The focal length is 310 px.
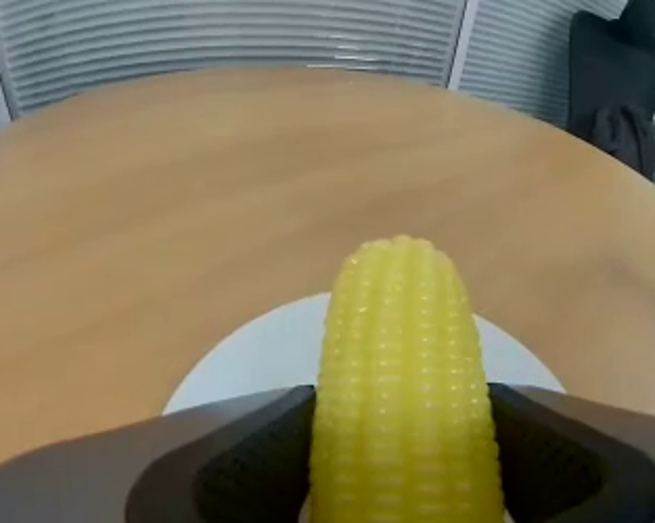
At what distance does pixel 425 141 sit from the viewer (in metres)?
0.319

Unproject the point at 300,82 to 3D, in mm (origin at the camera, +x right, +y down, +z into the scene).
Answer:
(-57, -304, 501)

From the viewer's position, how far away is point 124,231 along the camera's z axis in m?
0.185

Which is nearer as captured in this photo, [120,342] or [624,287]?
[120,342]

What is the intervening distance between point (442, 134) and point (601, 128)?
2.272ft

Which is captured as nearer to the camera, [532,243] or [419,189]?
[532,243]

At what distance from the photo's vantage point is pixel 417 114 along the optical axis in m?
0.401

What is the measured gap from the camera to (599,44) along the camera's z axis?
56.7cm

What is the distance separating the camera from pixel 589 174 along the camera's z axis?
290 mm

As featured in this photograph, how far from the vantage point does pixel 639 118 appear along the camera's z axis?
0.590m

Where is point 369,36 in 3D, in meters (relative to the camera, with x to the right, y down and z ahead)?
(0.074, -0.508, 0.612)

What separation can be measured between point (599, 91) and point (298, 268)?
105.2 centimetres

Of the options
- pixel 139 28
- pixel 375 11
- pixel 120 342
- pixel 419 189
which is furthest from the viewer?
pixel 375 11

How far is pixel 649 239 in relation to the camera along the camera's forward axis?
0.192 meters

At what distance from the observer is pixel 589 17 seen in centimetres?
53.6

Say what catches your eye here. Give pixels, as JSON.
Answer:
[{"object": "corn cob", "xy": [402, 438]}, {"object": "white plate", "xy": [235, 360]}]

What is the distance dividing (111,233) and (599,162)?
555 millimetres

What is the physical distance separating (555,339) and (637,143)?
98.4 centimetres
